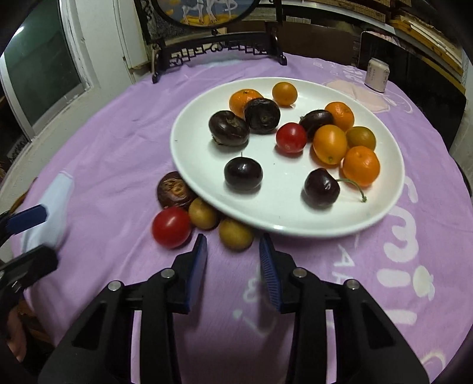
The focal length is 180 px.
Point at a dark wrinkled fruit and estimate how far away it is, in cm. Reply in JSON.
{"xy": [174, 190], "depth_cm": 14.5}
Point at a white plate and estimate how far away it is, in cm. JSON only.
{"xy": [295, 229], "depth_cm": 10.2}
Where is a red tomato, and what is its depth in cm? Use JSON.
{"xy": [171, 226], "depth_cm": 12.2}
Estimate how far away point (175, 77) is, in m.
0.40
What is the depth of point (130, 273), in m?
0.12
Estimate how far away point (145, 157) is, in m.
0.20
